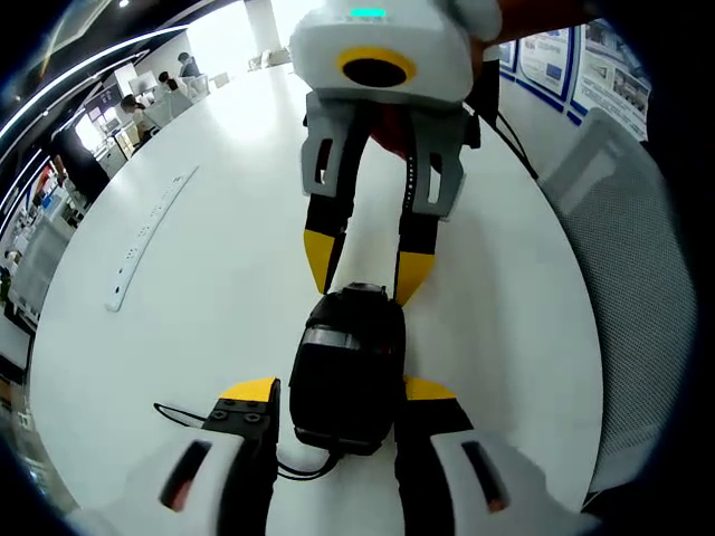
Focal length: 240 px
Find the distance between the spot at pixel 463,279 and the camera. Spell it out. nineteen centimetres
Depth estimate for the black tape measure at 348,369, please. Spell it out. eight centimetres
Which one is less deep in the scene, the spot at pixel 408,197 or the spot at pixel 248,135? the spot at pixel 408,197
